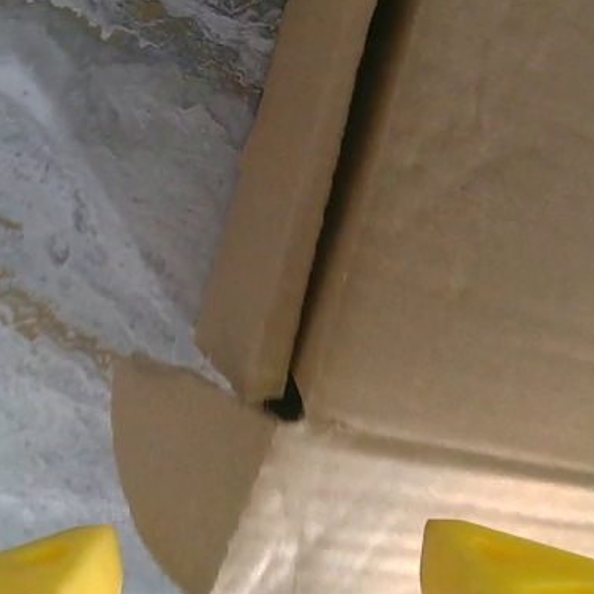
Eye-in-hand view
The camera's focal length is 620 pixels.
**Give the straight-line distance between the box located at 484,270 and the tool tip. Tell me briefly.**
Something like 72 mm.

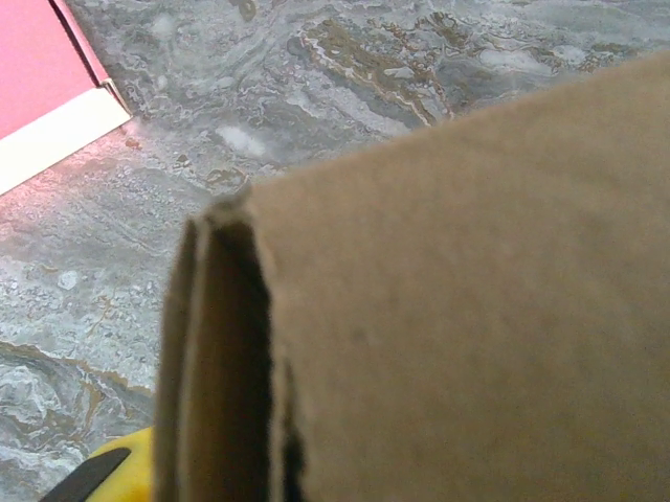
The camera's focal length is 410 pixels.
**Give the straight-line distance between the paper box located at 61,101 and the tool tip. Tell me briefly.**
Something like 219 mm.

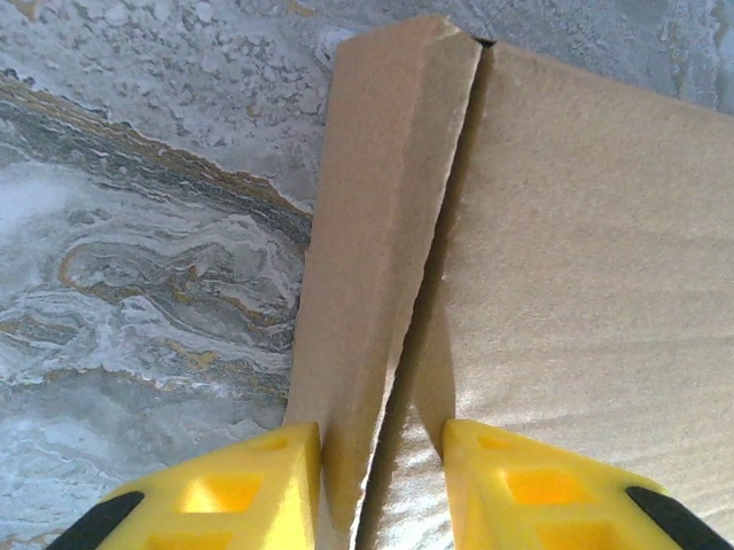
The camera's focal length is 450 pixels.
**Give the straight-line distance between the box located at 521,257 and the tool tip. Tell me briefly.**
Something like 48 mm.

